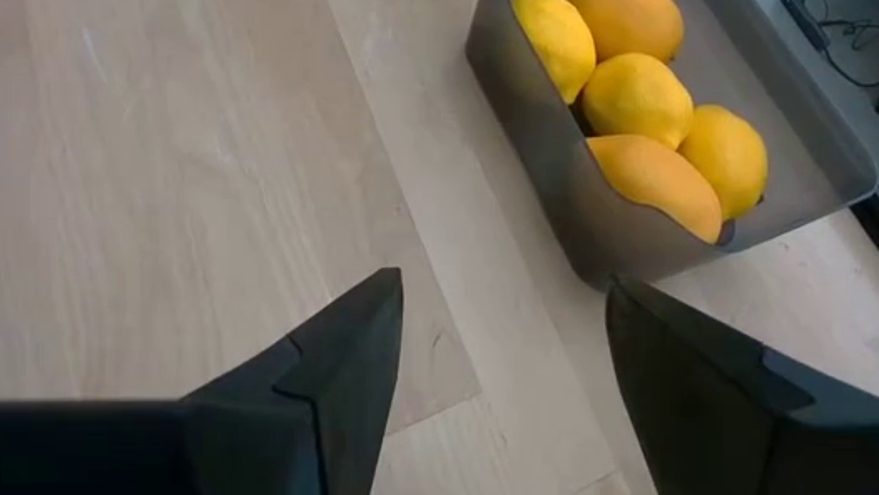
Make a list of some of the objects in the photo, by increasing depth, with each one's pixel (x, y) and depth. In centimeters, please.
- yellow lemon: [644, 171], 24.2 cm
- yellow lemon: [729, 153], 27.4 cm
- yellow lemon: [627, 92], 27.6 cm

